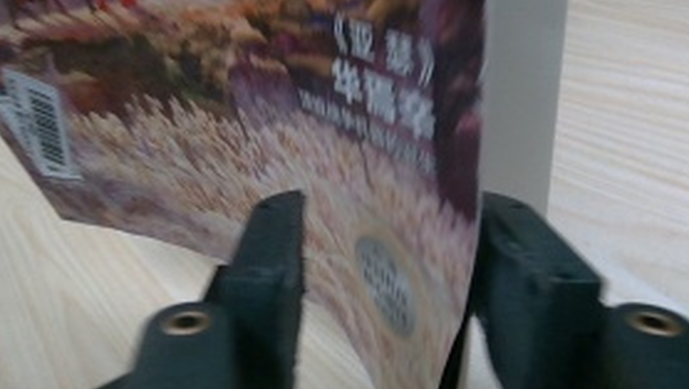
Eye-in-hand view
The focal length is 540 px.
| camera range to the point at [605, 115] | 0.27m |
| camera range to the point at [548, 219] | 0.23m |
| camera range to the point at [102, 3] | 0.15m |
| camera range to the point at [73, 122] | 0.20m |
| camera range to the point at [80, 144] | 0.21m |
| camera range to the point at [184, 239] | 0.21m |
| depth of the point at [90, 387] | 0.22m |
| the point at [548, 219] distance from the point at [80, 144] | 0.19m |
